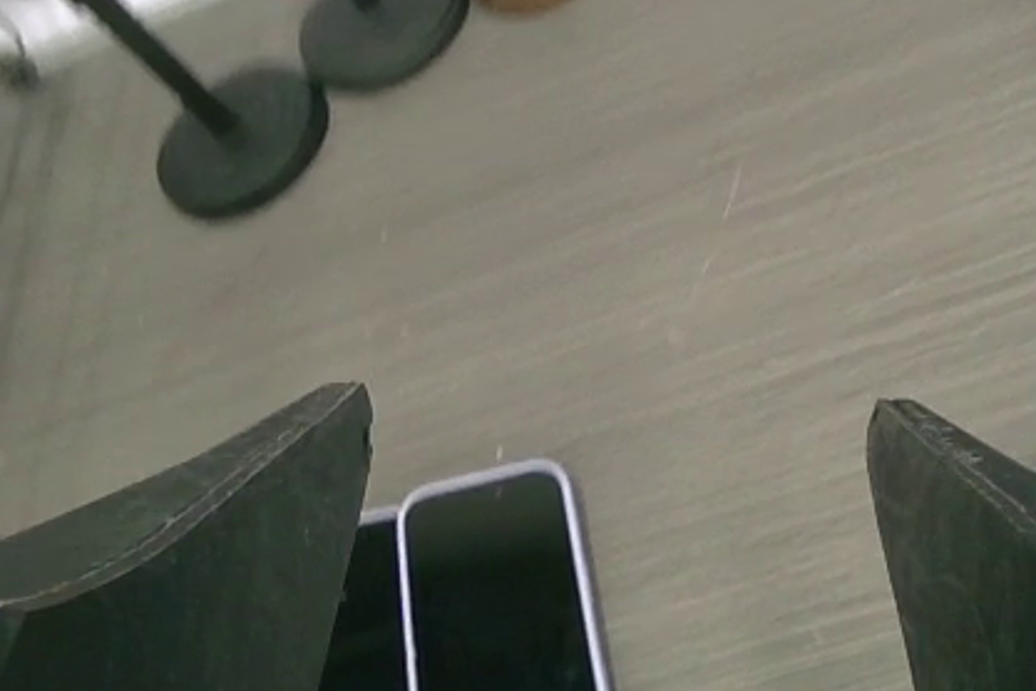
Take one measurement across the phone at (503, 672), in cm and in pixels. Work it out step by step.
Real size ≈ 8.0 cm
Edge pixels: (411, 686), (605, 657)
Size in the image = √((605 − 411)² + (686 − 657)²) = 196 px
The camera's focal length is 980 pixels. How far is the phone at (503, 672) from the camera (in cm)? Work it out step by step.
Distance = focal length × real size ÷ size in the image = 980 × 8.0 ÷ 196 = 40.0 cm
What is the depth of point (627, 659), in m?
0.38
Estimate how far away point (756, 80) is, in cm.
49.5
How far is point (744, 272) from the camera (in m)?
0.44
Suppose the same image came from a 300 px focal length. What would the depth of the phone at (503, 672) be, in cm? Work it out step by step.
Distance = focal length × real size ÷ size in the image = 300 × 8.0 ÷ 196 = 12.2 cm
